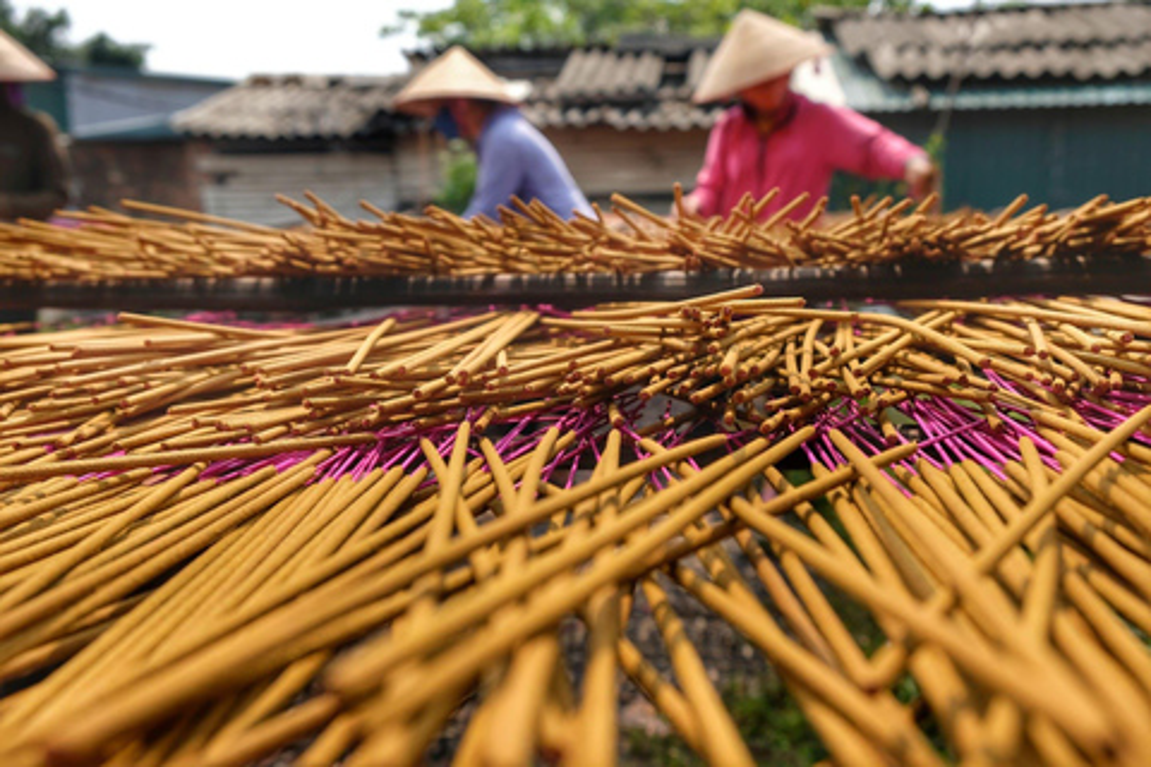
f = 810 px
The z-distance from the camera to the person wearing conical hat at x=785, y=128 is 253 cm.
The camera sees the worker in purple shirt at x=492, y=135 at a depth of 256 cm.
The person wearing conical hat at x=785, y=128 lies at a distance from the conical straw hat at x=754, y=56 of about 24 cm.
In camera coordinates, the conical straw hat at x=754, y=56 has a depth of 253 cm.
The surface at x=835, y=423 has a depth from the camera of 102 cm.
